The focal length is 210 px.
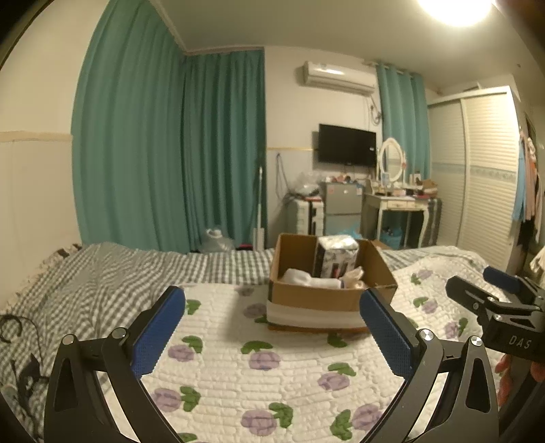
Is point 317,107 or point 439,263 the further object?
point 317,107

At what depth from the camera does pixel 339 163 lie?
7.047 feet

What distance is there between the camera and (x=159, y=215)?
61.16 inches

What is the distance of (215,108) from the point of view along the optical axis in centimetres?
198.3

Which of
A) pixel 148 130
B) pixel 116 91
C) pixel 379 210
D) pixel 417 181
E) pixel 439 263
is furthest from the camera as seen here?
pixel 417 181

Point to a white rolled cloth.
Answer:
(307,279)

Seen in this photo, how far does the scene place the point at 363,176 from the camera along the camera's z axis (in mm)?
2226

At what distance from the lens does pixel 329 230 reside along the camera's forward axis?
1.962m

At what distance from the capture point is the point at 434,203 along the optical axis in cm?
193.1

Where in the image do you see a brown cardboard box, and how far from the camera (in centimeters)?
[326, 298], 30.2 centimeters

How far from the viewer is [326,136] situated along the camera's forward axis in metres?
2.032

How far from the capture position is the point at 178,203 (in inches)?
77.43

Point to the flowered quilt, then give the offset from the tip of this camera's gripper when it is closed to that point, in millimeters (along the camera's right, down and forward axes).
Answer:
[259,375], offset (-15, 181, 127)

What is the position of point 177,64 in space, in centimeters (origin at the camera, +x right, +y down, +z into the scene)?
(-98.2, -174.1, 154.8)

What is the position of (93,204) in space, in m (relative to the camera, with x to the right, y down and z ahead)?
(-0.881, -0.122, 0.772)

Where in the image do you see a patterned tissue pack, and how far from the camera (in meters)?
(335, 255), 0.403 meters

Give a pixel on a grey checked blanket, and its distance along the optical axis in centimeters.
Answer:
(102,279), 38.8 centimeters

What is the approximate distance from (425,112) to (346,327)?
3145 millimetres

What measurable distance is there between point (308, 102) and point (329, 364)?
2.382 meters

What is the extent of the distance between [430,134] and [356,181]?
5.080 ft

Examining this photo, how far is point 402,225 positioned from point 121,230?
2.888 metres

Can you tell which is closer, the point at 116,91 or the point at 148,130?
the point at 116,91
